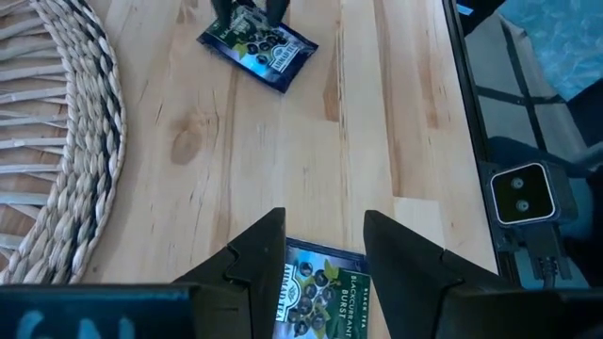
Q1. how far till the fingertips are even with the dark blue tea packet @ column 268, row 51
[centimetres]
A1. 15.8 centimetres in the pointing direction.

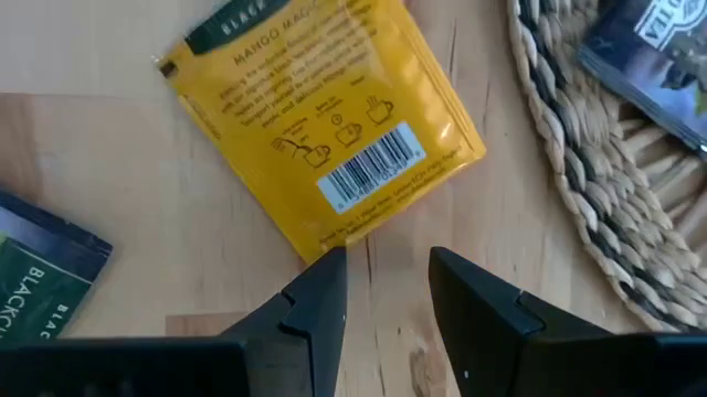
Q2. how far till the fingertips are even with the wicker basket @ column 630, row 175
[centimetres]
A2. 1.5 centimetres in the pointing direction.

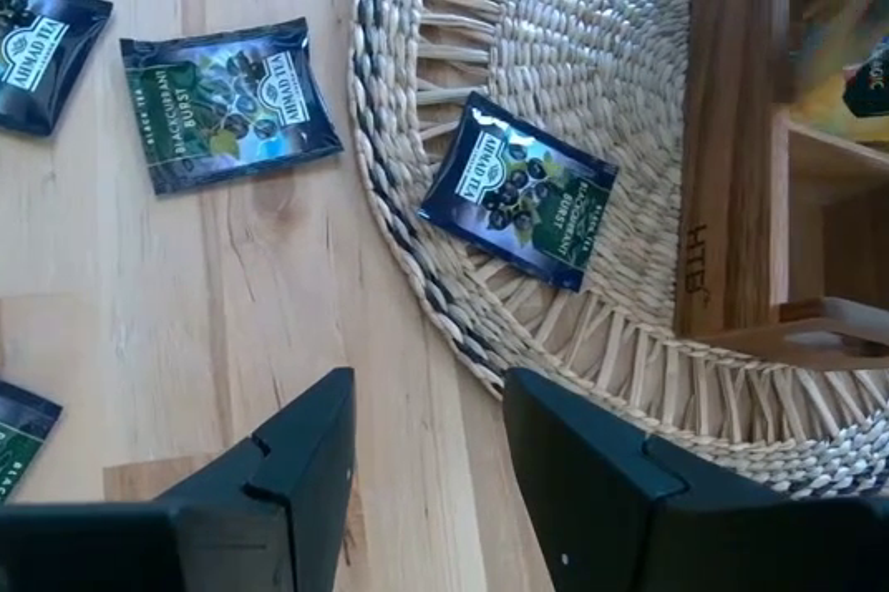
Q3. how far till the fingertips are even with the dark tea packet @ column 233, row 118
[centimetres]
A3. 12.8 centimetres in the pointing direction.

